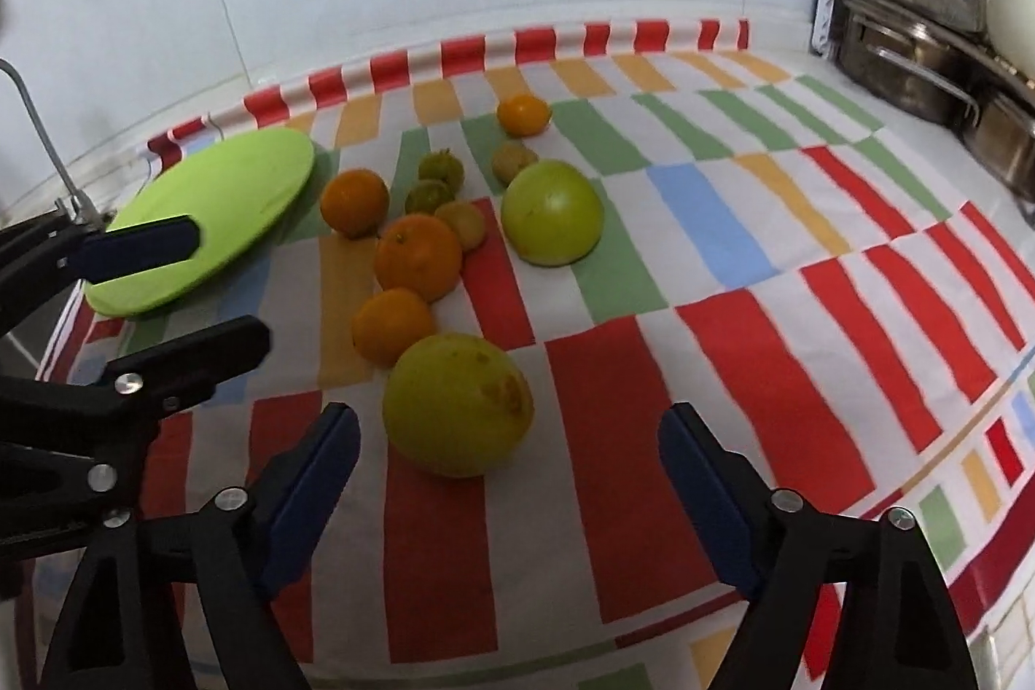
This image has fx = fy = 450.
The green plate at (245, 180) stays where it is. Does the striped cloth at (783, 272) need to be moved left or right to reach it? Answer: Left
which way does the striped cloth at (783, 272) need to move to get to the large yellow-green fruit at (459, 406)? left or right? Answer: Left
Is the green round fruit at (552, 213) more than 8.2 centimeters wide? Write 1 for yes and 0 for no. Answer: 0
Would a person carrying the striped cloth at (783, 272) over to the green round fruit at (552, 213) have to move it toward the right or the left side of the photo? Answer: Left
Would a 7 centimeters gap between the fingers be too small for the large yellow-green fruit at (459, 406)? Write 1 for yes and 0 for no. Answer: 0
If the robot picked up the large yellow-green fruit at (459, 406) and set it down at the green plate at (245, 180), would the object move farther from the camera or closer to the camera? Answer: Farther
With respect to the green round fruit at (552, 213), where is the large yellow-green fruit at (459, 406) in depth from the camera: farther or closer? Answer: Closer
